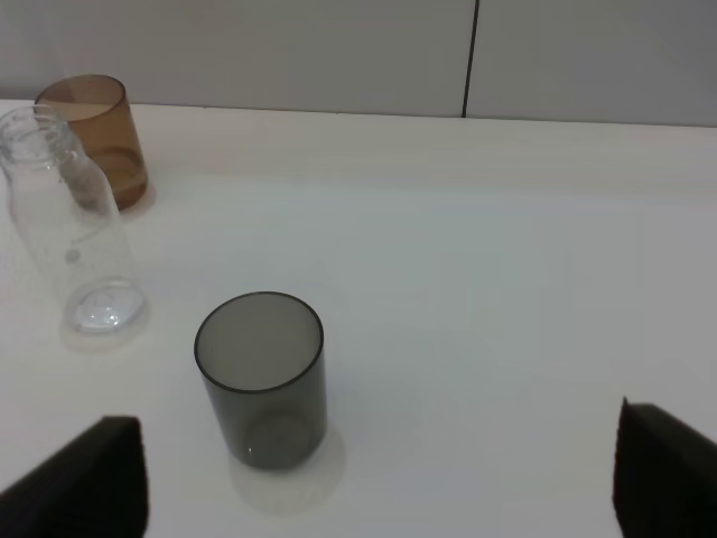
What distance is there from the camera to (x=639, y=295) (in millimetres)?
493

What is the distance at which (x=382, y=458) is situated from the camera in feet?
1.314

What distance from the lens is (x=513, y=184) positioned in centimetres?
58.6

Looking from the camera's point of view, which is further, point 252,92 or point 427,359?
point 252,92

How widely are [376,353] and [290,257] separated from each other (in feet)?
0.375

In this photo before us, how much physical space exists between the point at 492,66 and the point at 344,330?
313mm

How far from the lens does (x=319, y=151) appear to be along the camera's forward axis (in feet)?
2.036

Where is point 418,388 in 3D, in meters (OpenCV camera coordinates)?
(0.037, 0.075, 0.436)

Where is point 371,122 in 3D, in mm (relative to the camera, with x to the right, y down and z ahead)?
(10, -142, 654)

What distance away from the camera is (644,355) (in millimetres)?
455

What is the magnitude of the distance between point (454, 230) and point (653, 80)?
0.254 metres

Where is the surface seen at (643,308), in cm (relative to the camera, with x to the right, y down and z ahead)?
(19.9, 2.7, 48.4)

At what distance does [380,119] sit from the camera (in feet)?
2.158

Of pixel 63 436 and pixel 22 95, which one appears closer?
pixel 63 436

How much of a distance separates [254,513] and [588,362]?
0.232 m

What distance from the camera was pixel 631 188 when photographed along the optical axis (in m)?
0.579

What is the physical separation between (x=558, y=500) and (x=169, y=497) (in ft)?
0.710

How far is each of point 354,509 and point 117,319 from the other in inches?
8.34

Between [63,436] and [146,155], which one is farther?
[146,155]

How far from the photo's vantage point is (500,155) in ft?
2.024

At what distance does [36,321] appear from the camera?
47.5cm
